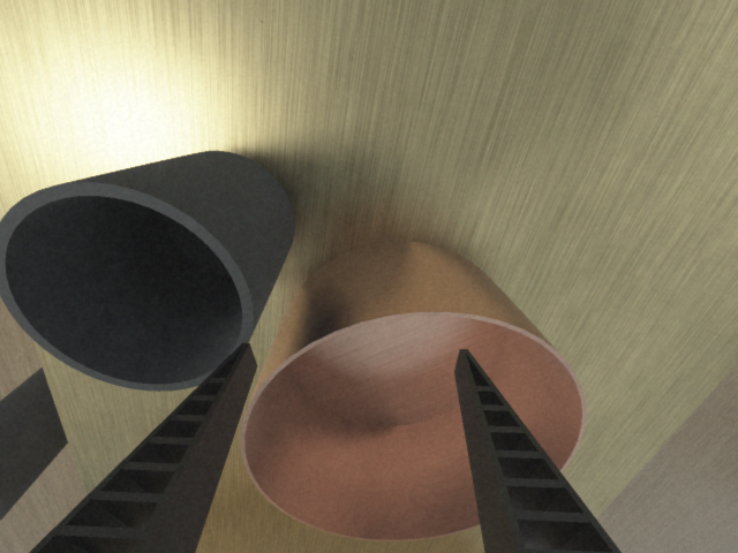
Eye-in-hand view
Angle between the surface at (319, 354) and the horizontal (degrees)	0
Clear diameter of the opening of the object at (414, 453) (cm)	20
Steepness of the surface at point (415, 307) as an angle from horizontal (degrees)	89
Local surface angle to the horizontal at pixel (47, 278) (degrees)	90
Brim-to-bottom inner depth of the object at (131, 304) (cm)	11
